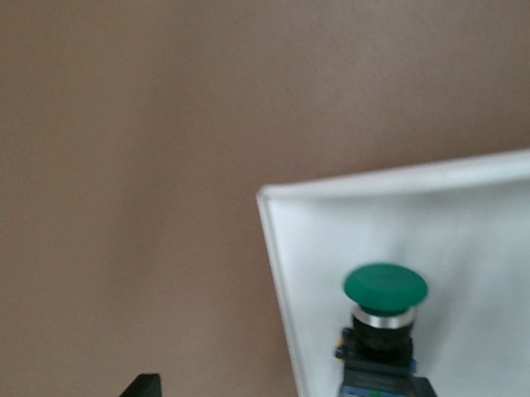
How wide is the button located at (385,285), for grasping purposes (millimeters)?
40 millimeters.
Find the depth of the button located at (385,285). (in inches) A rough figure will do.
8 inches.
